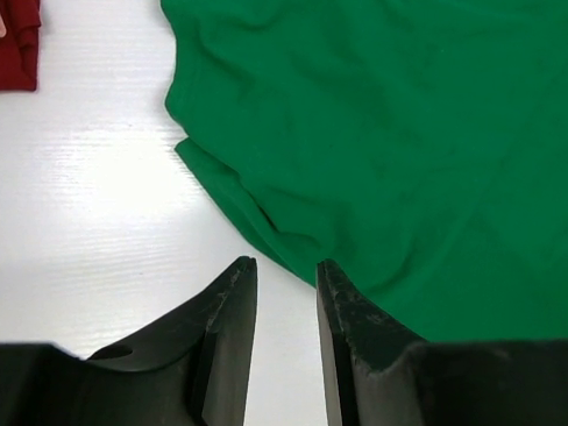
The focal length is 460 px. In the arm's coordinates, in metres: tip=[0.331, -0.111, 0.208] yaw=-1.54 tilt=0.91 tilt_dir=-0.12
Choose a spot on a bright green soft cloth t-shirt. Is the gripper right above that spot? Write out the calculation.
Bright green soft cloth t-shirt: pixel (432, 108)
Spot straight below the gripper: (247, 238)
Gap right in the image ≈ 0.143 m
Gap up in the image ≈ 0.099 m
Image right, in the arm's axes = (cos(yaw), sin(yaw)) = (cos(-1.54), sin(-1.54)) = (0.031, -1.000)
Image up, in the arm's axes = (-sin(yaw), cos(yaw)) = (1.000, 0.031)
Move = gap right × image right + gap up × image up = 0.143 × (0.031, -1.000) + 0.099 × (1.000, 0.031) = (0.103, -0.140) m
Goal = tip + move = (0.331, -0.111) + (0.103, -0.140) = (0.434, -0.251) m
Distance to move = √(0.103² + (-0.140)²) = 0.174 m
Lined up (within 0.02 m)? 0.174 ≥ 0.02, so no
